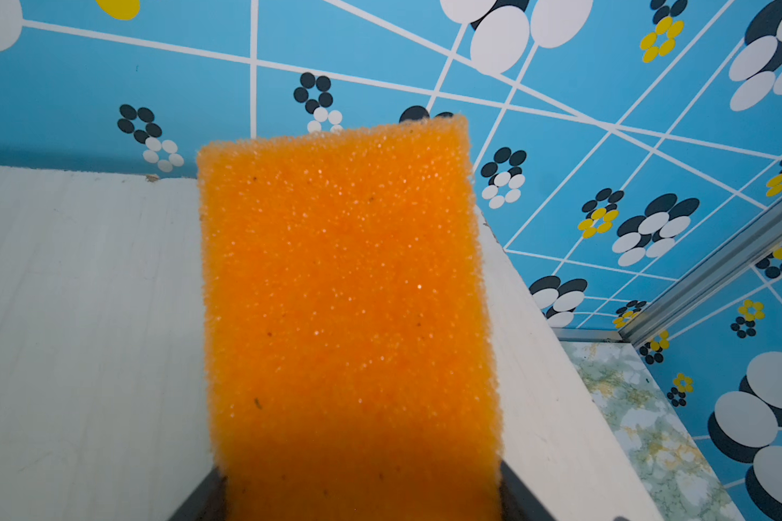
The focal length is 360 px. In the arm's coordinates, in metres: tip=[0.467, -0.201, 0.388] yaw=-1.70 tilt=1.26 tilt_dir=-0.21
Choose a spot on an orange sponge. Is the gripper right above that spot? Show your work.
Orange sponge: at (346, 312)
Where the gripper would land: (335, 504)
Error right in the image ~ -0.012 m (measured parallel to the ground, though from here the point appears right of the landing spot)
Error up in the image ~ 0.017 m
Image right, in the arm's axes = (cos(yaw), sin(yaw)) = (cos(-1.70), sin(-1.70)) = (-0.129, -0.992)
Image up, in the arm's axes = (-sin(yaw), cos(yaw)) = (0.992, -0.129)
Move = error right * image right + error up * image up = -0.012 * (-0.129, -0.992) + 0.017 * (0.992, -0.129) = (0.018, 0.010) m
New position = tip + move = (0.467, -0.201) + (0.018, 0.010) = (0.485, -0.191) m
Distance to move = sqrt(0.018**2 + 0.010**2) = 0.021 m
Lined up (within 0.02 m)? 0.021 >= 0.02, so no
